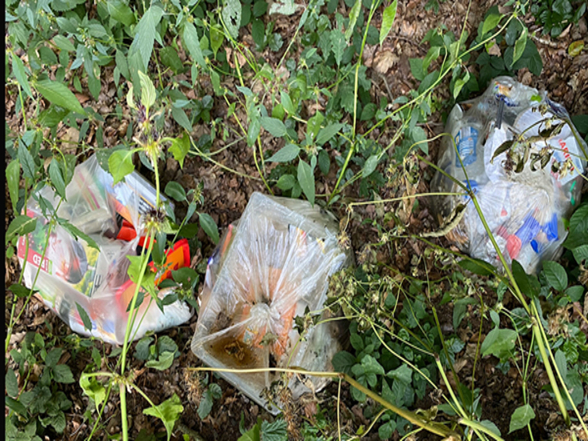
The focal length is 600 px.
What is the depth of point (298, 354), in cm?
137.6
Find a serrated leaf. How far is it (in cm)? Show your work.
Position in the image: (12, 181)
Opposite edges: (12, 159), (13, 211)
Span in the image = √((13 − 12)² + (211 − 159)²) = 52 px
Actual span ≈ 9.0 cm
Distance = focal length × actual span ÷ span in the image = 600 × 9.0 ÷ 52 = 103.8 cm
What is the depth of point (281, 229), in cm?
148.2
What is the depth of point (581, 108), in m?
1.57
